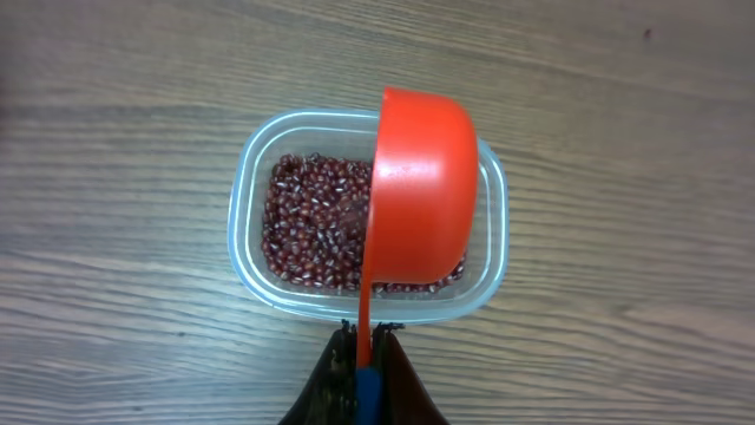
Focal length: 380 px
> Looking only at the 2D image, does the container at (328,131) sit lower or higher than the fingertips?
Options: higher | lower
higher
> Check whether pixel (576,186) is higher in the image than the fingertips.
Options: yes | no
yes
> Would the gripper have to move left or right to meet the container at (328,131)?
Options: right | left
left
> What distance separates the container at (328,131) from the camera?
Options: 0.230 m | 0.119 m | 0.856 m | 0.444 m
0.230 m
